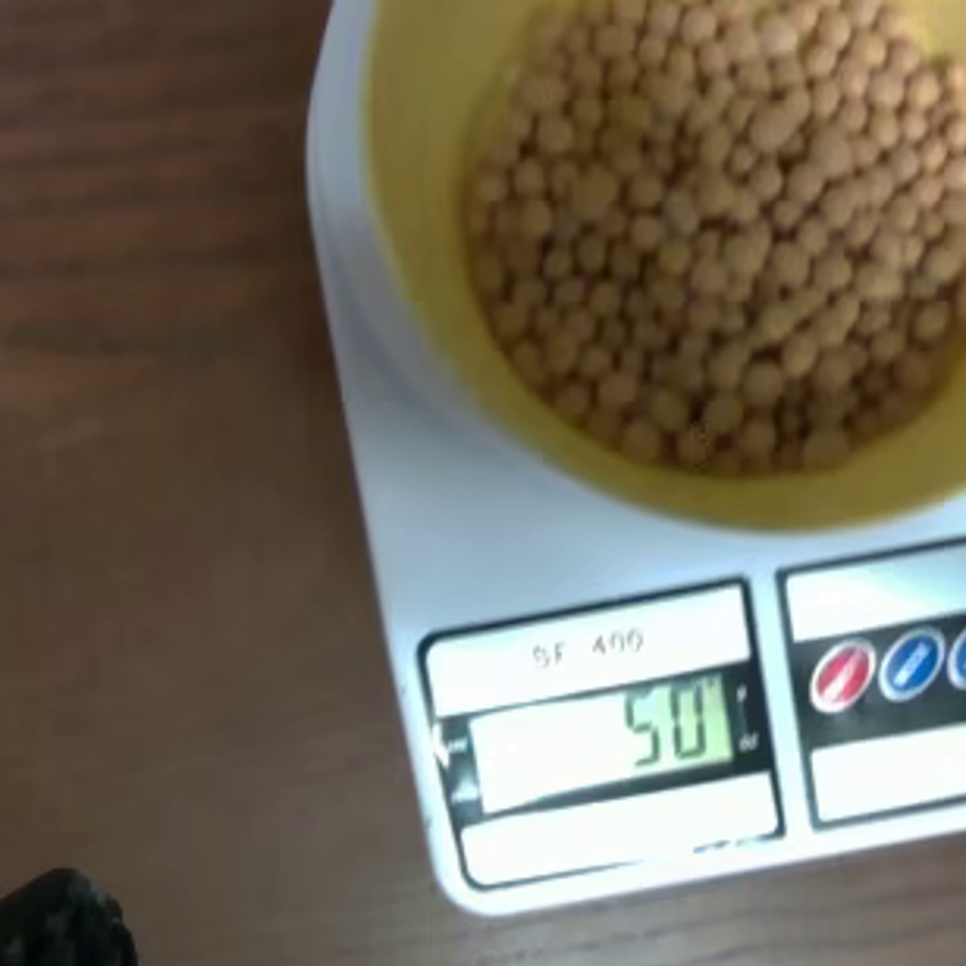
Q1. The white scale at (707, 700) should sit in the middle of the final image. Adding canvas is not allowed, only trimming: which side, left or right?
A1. left

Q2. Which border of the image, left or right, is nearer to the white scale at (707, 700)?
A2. right

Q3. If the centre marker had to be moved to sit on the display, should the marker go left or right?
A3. right

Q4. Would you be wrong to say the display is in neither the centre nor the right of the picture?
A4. yes

